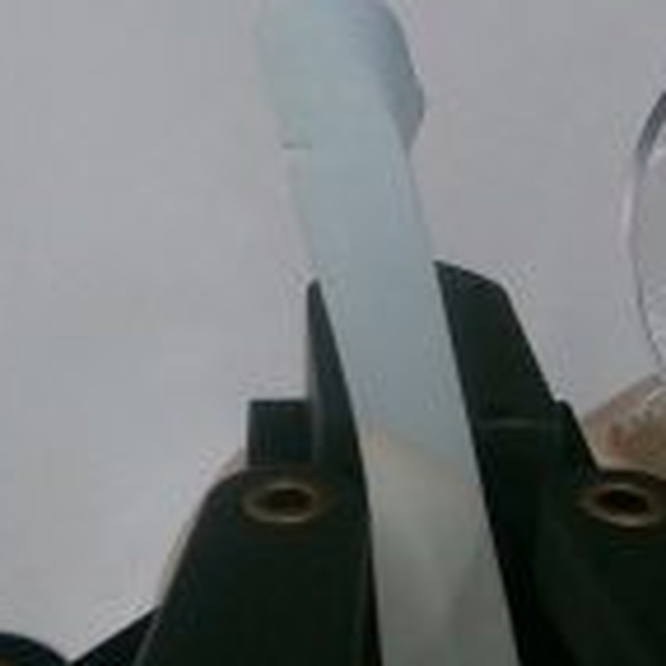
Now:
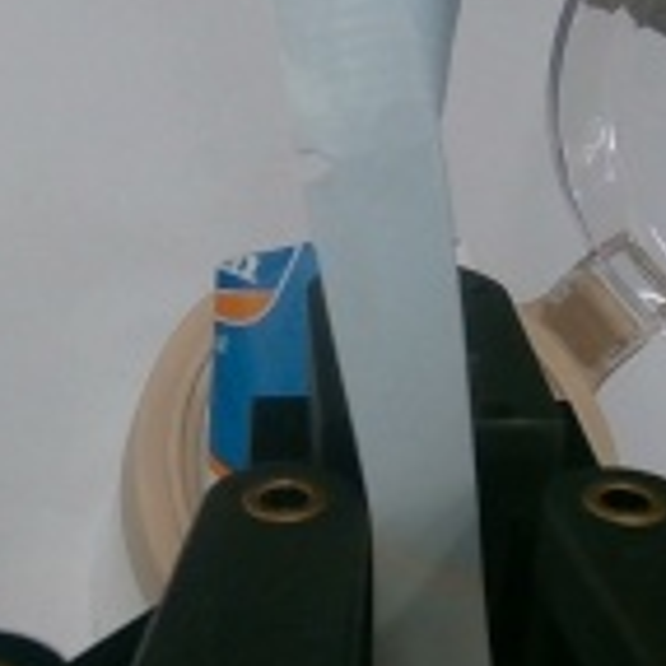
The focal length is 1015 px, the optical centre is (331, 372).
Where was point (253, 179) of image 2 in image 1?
[287, 206]
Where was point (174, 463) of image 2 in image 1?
hidden
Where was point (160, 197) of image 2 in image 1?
[187, 234]
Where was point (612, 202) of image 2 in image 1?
out of view
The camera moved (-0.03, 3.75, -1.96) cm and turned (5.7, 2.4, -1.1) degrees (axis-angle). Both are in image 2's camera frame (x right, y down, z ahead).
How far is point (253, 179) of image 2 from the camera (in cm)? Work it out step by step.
In image 1: (287, 206)
Lens distortion: small
Corrected for the turn = (287, 206) rotated by (-5.7, -2.4, 1.1) degrees = (247, 307)
Disparity in y = 307 − 179 = 128 px
Pixels from centre = 307 − 372 = -65 px
Depth = (focal length × move down − pixels from centre × move ahead) ÷ disparity = (1015 × 3.75 − (-65) × (-1.96)) ÷ 128 = (3806.25 − 127.4) ÷ 128 = 3678.85 ÷ 128 = 28.7 cm
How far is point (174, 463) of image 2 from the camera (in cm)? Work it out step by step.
In image 1: hidden, so can't triangulate
Depth ≈ 14.2 cm
